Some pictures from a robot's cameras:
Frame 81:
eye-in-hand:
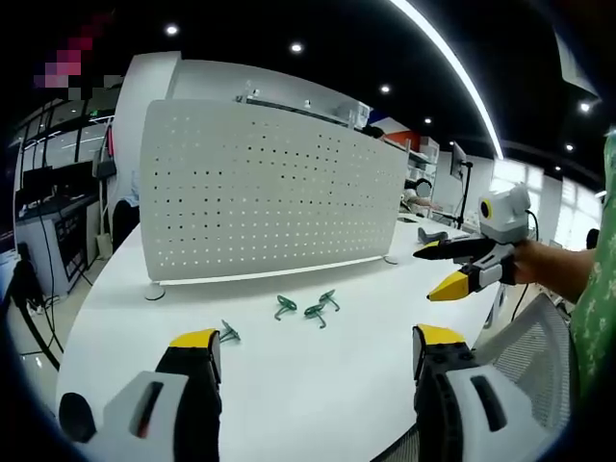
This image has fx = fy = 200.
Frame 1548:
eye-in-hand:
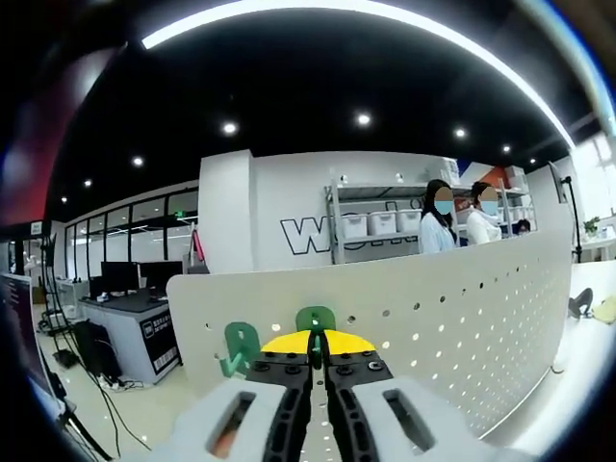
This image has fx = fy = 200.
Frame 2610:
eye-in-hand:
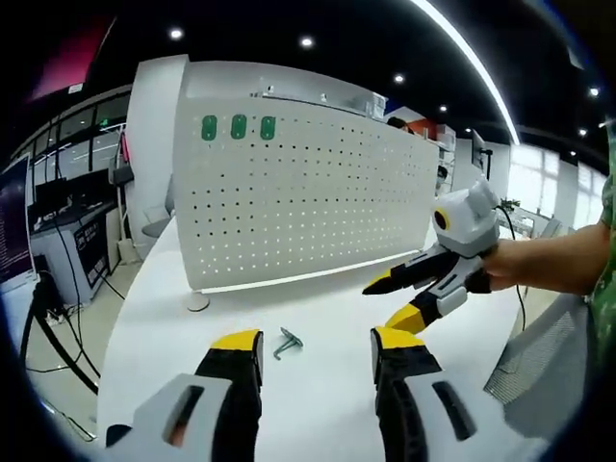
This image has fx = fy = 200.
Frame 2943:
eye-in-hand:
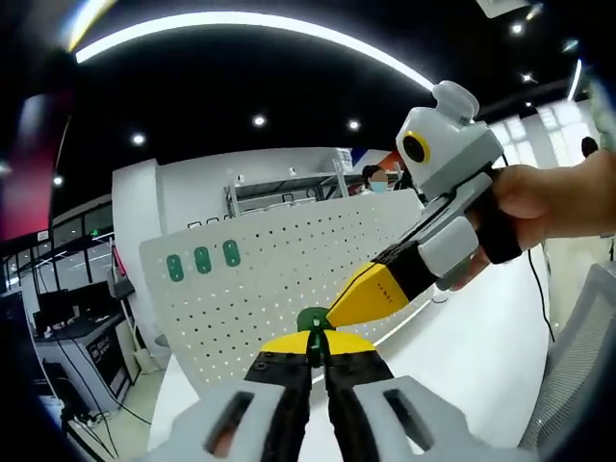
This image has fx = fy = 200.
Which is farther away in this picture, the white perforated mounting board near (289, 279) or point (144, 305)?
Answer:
Point (144, 305)
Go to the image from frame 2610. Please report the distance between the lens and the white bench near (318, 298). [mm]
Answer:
391 millimetres
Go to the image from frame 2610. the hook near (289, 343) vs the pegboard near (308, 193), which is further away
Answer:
The pegboard
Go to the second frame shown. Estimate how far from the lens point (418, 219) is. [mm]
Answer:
2045 millimetres
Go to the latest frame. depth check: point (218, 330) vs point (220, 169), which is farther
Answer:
Point (220, 169)
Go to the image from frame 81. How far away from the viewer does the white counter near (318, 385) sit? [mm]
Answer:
210 millimetres
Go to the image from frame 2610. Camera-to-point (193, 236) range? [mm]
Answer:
323 millimetres
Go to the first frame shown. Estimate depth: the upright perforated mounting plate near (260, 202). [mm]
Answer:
403 millimetres
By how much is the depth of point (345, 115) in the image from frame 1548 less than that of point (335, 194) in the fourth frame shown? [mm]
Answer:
930 millimetres
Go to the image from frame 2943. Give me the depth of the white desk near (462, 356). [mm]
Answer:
269 millimetres
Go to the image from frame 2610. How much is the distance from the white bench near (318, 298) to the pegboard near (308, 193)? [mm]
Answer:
209 millimetres
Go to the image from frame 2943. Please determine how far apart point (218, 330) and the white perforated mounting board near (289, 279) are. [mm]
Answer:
160 millimetres
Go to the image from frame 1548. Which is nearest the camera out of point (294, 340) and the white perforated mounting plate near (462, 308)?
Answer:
Point (294, 340)
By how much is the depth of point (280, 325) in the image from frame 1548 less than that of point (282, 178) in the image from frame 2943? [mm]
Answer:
2261 millimetres
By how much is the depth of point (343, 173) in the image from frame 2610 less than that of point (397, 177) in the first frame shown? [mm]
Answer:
182 millimetres
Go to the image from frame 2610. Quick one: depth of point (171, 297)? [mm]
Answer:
329 millimetres
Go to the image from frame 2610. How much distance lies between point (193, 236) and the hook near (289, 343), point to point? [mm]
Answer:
245 millimetres
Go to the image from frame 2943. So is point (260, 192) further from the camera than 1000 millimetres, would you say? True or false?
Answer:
True
